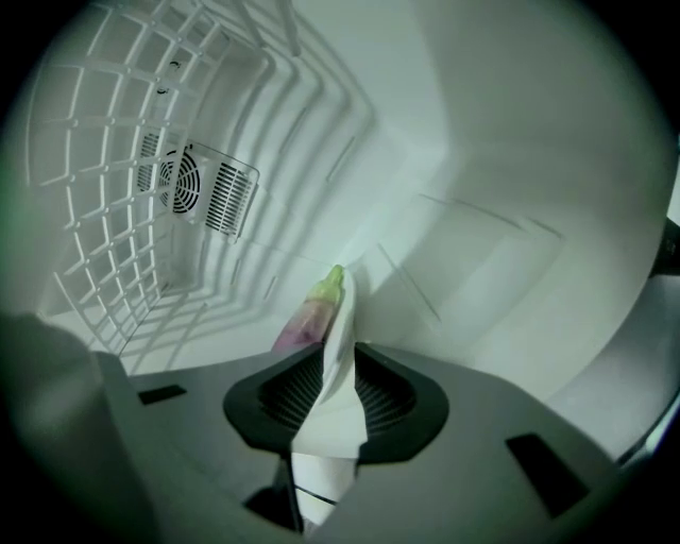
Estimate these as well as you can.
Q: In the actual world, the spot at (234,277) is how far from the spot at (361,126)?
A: ~0.274 metres
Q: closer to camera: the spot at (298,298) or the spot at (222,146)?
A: the spot at (222,146)
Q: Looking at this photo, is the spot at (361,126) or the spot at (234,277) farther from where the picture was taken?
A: the spot at (234,277)
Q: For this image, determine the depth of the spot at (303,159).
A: ~0.155 metres
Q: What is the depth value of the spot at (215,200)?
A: ~0.166 metres
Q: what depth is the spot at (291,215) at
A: ~0.191 metres
